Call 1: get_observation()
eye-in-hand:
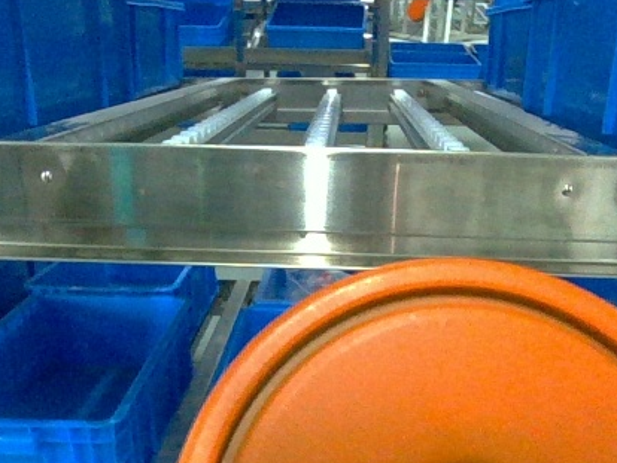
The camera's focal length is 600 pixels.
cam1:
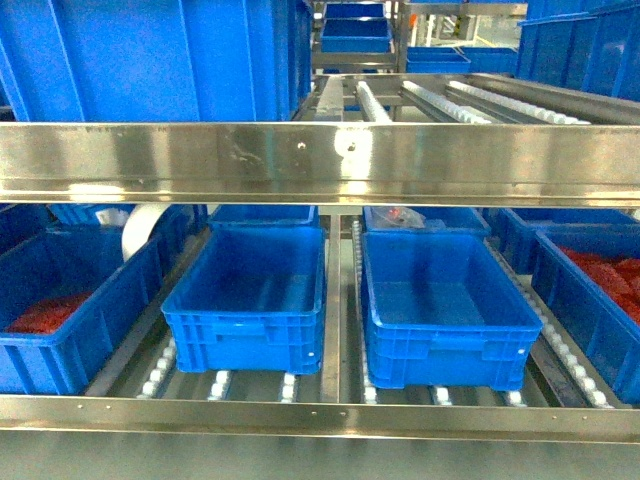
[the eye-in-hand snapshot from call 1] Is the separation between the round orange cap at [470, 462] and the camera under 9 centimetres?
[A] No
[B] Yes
[A] No
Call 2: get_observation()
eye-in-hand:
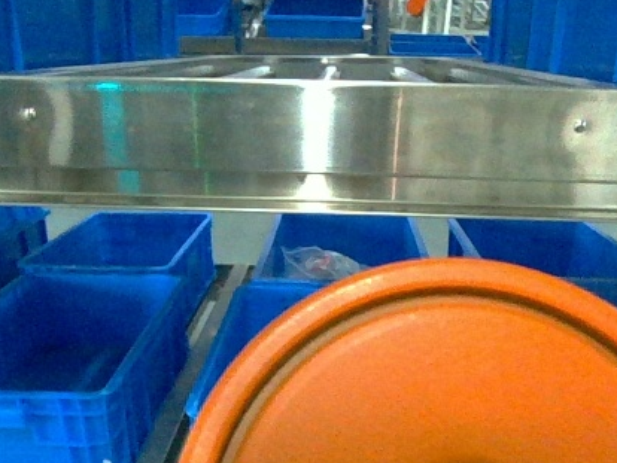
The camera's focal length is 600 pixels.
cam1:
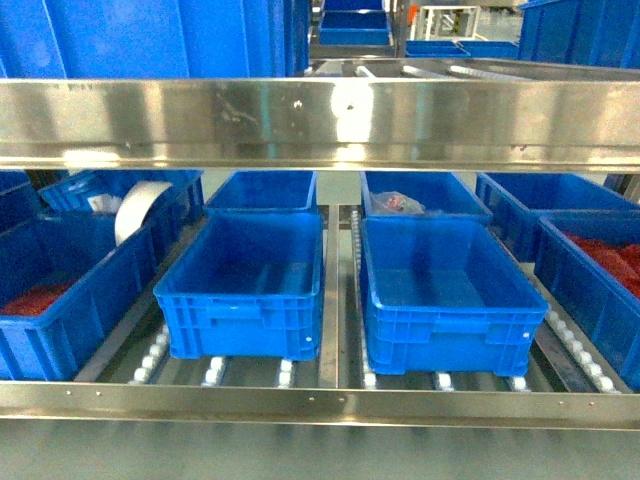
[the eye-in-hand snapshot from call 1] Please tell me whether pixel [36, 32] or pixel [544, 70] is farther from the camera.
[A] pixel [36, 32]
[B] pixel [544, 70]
[B] pixel [544, 70]
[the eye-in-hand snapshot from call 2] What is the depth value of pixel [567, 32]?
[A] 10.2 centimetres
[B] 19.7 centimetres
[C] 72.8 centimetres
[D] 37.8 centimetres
[C] 72.8 centimetres
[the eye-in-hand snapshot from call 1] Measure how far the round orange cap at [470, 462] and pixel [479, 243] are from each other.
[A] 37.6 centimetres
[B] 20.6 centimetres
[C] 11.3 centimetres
[A] 37.6 centimetres
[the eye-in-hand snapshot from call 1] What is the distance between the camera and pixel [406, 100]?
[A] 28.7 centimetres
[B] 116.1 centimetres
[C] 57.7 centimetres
[B] 116.1 centimetres
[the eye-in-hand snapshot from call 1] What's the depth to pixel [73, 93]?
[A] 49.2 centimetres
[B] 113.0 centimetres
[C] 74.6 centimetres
[C] 74.6 centimetres
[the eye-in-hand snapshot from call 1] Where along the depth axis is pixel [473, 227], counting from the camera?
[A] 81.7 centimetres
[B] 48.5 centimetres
[B] 48.5 centimetres
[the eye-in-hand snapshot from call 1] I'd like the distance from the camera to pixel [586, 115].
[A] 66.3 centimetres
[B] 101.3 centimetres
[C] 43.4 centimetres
[A] 66.3 centimetres
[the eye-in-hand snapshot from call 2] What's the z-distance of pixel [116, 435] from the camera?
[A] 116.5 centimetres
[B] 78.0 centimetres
[B] 78.0 centimetres
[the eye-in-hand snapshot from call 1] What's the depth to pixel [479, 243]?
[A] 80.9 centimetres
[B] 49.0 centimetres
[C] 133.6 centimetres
[B] 49.0 centimetres
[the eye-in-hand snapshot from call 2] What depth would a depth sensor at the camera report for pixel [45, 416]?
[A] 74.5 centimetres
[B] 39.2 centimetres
[A] 74.5 centimetres
